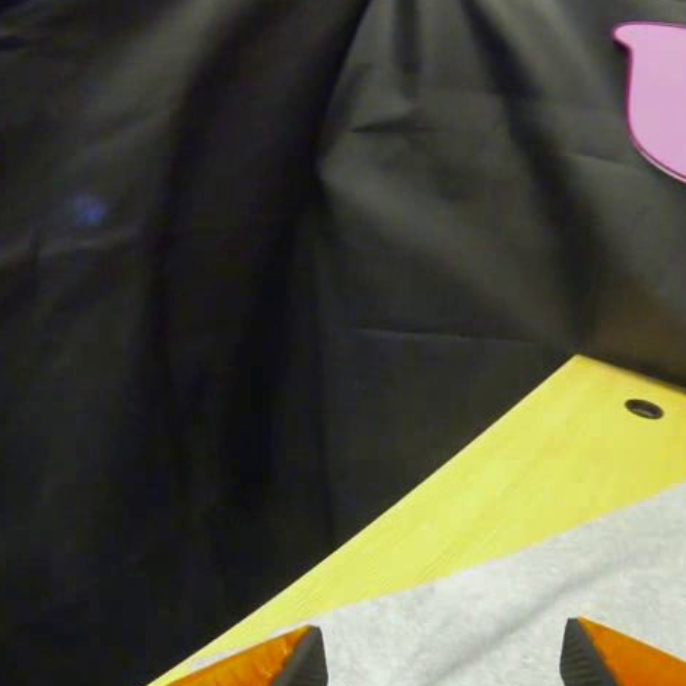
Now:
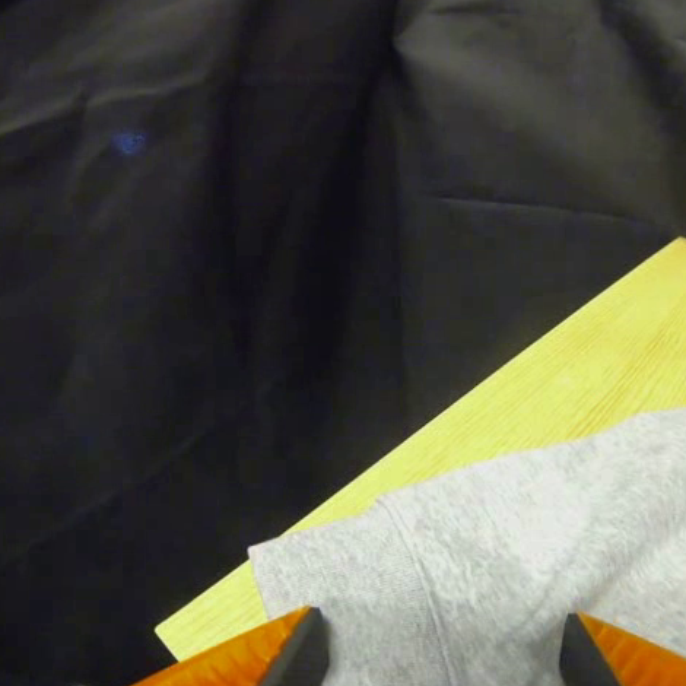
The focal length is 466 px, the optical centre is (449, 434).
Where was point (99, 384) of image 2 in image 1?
[64, 504]
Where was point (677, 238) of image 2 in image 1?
[574, 356]
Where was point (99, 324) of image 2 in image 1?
[63, 455]
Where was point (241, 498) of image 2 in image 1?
[181, 606]
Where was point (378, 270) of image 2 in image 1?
[302, 393]
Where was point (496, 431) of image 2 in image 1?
[363, 573]
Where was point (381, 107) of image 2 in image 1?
[304, 240]
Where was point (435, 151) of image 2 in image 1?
[352, 282]
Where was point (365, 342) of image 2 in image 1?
[291, 458]
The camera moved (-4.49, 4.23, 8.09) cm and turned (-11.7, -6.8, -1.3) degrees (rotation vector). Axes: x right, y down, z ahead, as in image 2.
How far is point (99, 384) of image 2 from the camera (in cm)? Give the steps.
In image 1: (64, 504)
Lens distortion: too large to triangulate
Depth by eye ≈ 30.7 cm
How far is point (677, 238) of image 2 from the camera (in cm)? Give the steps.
In image 1: (574, 356)
Lens distortion: too large to triangulate
Depth by eye ≈ 52.8 cm
